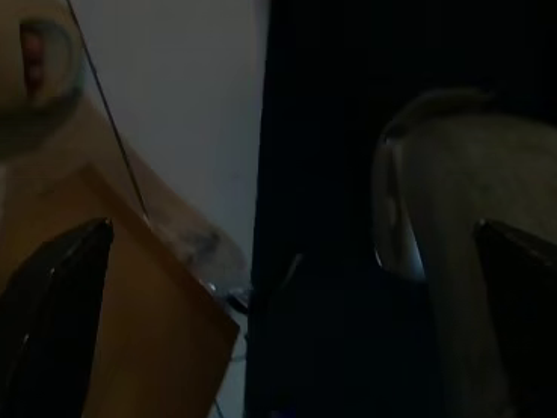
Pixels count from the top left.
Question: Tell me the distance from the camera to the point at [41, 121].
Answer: Around 24.3 in

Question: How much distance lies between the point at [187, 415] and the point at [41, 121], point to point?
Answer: Around 13.1 in

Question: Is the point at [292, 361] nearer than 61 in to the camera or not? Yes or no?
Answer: Yes

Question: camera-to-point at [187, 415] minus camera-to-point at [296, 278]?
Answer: Around -7.1 in

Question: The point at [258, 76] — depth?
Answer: Around 24.3 in

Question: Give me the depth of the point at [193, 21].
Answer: Around 23.6 in

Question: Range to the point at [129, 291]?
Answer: Around 20.1 in

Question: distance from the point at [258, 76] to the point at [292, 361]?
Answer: Around 12.8 in

